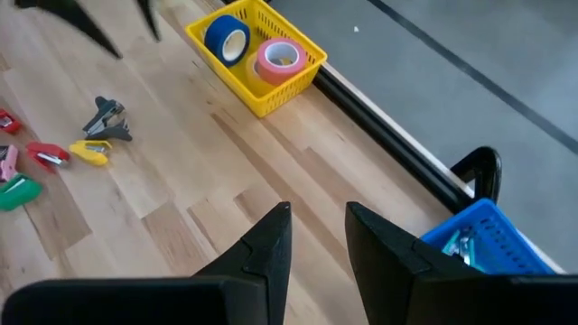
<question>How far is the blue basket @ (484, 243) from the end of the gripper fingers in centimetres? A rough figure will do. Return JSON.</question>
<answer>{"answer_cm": 27}</answer>
